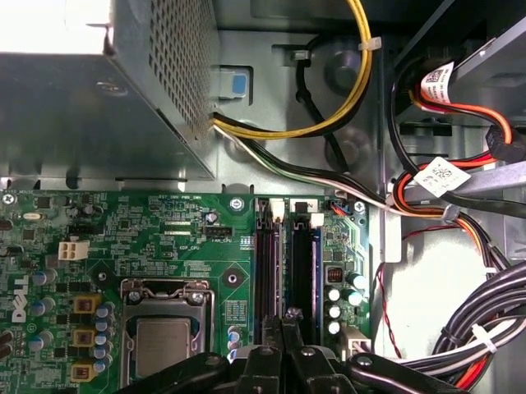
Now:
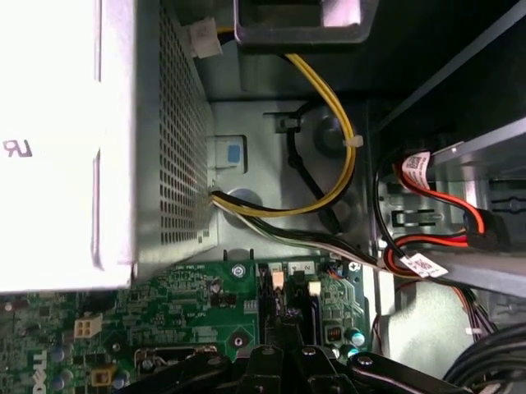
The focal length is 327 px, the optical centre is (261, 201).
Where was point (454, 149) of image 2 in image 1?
[482, 52]
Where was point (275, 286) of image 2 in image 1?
[275, 217]
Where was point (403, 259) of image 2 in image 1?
[417, 176]
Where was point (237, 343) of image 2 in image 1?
[231, 280]
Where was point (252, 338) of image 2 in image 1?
[247, 276]
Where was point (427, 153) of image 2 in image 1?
[451, 65]
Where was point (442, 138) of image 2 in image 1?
[469, 44]
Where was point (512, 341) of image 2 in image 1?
out of view
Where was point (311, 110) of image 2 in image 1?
[323, 45]
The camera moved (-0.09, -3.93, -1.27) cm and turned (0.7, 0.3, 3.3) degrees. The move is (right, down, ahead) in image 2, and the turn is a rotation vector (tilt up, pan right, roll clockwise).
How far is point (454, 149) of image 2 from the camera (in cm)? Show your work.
Same point in image 1: (482, 52)
Lens distortion: small
Corrected for the turn = (482, 52) rotated by (-0.7, -0.3, -3.3) degrees = (470, 45)
Shift in y = 45 − 149 = -104 px
Pixels from centre = 45 − 201 = -156 px
Depth = (focal length × move down − pixels from centre × move ahead) / shift = (327 × (-3.93) − (-156) × (-1.27)) / (-104) = (-1285.11 − 198.12) / (-104) = -1483.23 / (-104) = 14.3 cm
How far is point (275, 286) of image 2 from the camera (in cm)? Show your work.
Same point in image 1: (275, 217)
Lens distortion: small
Corrected for the turn = (275, 217) rotated by (-0.7, -0.3, -3.3) degrees = (274, 220)
Shift in y = 220 − 286 = -66 px
Pixels from centre = 220 − 201 = 19 px
Depth = (focal length × move down − pixels from centre × move ahead) / shift = (327 × (-3.93) − 19 × (-1.27)) / (-66) = (-1285.11 − (-24.13)) / (-66) = -1260.98 / (-66) = 19.1 cm
